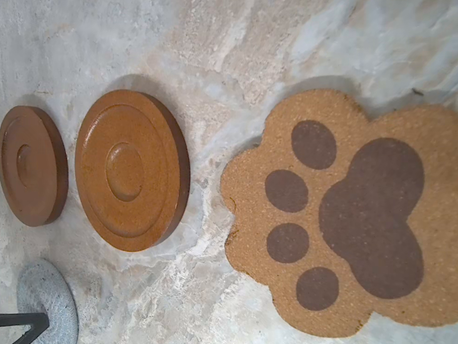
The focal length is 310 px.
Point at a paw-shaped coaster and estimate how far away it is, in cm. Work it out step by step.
Position in the image: (355, 200)
Edges: (351, 334), (356, 104)
Span in the image = sqrt((356 - 351)^2 + (334 - 104)^2) = 230 px
Real span ≈ 10.4 cm
Depth = focal length * real span / span in the image = 310 * 10.4 / 230 = 14.0 cm
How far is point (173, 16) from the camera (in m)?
0.199
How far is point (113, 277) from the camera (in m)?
0.267
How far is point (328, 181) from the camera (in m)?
0.153
